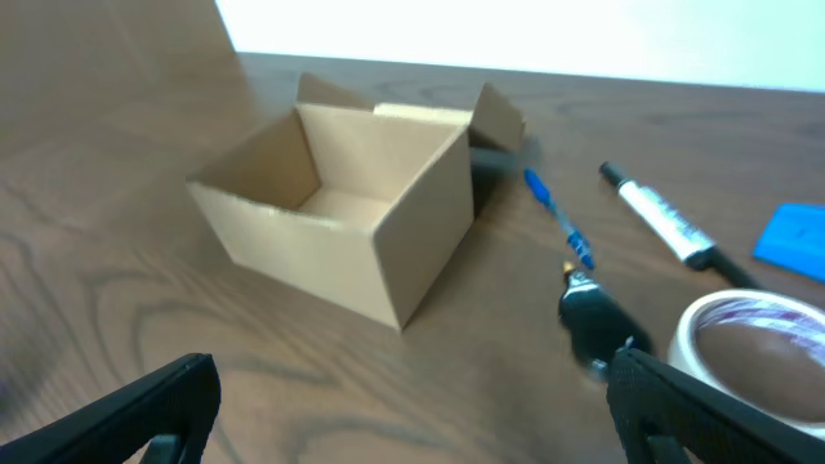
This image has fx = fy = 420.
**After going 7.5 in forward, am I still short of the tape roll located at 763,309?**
no

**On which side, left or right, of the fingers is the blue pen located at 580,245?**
Confirmed: right.

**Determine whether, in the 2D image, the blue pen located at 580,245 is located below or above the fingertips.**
In the 2D image, the blue pen located at 580,245 is above the fingertips.

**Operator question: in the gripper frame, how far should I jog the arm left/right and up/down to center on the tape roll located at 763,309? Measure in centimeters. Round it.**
You'd move 22 cm to the right and 8 cm down.

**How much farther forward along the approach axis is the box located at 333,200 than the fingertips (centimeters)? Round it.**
35 cm along the approach axis.

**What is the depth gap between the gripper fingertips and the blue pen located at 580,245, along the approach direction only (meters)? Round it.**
Something like 0.23 m.

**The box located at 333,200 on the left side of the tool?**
yes

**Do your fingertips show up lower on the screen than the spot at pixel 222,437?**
No.

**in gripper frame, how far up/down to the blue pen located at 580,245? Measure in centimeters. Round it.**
The up/down offset of the blue pen located at 580,245 from the tool axis, in the gripper's own frame, is 8 cm down.

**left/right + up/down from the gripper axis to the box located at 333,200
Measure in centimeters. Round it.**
The in-plane displacement from the gripper axis to the box located at 333,200 amounts to 8 cm to the left and 9 cm down.

